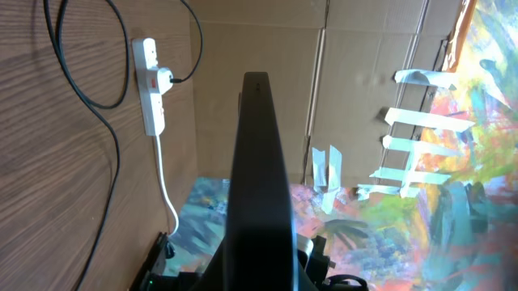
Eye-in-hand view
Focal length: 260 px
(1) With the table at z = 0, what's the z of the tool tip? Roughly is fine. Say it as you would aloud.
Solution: Two hundred sixty-eight millimetres.
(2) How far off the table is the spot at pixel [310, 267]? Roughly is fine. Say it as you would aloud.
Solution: Three hundred fifteen millimetres.
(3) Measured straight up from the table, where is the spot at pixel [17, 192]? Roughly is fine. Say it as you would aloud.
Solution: Zero millimetres.
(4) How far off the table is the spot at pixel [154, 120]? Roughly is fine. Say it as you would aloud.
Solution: Twenty-four millimetres.
